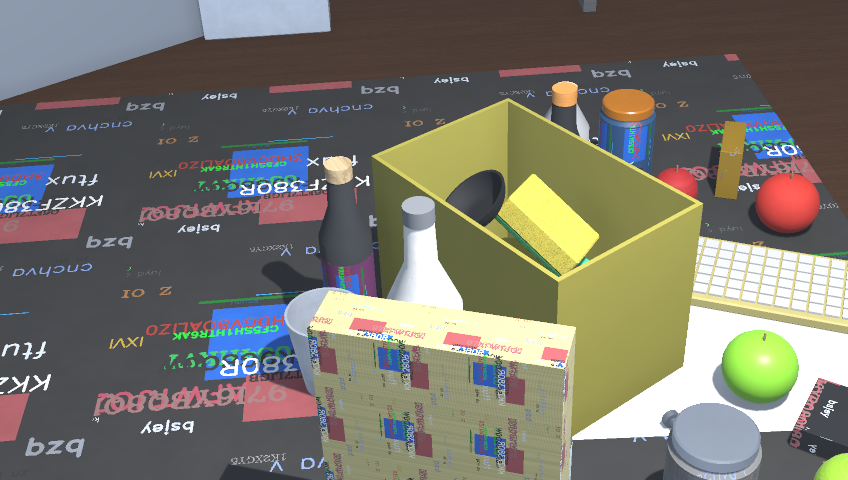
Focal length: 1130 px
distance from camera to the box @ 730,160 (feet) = 5.0
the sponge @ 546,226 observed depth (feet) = 4.0
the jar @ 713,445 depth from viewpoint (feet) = 3.3
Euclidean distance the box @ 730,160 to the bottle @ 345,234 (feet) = 1.9
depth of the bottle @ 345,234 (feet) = 4.1
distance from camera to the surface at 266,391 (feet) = 4.2
